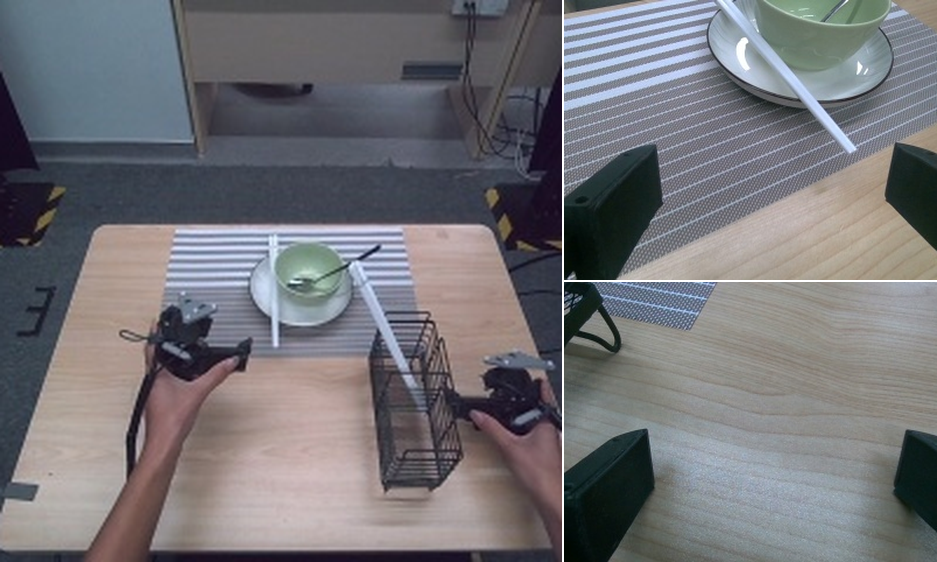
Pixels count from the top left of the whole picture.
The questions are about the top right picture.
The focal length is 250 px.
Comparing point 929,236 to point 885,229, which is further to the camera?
point 885,229

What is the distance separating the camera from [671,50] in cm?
27.2

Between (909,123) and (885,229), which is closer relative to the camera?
(885,229)

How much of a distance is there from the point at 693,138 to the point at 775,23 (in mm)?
114

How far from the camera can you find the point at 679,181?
18.9 cm

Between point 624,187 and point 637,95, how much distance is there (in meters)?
0.187

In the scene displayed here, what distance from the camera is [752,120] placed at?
225 mm

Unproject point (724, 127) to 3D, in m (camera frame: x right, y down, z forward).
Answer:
(-0.023, -0.011, 0.219)

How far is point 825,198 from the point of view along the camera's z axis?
7.45 inches

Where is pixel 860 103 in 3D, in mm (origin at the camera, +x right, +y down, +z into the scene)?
(107, -36, 246)

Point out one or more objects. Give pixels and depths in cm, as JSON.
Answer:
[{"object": "plate", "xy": [855, 82], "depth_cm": 24.7}]

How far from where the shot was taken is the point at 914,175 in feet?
0.270

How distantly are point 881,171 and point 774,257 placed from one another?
11.2cm

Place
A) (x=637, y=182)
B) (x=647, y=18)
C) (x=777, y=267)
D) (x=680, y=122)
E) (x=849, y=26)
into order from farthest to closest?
(x=647, y=18) > (x=680, y=122) > (x=849, y=26) > (x=777, y=267) > (x=637, y=182)

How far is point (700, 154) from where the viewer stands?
20.3 centimetres

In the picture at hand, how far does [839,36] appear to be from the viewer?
196 mm

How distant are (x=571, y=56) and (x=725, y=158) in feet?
0.659

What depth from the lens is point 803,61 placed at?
0.754 ft
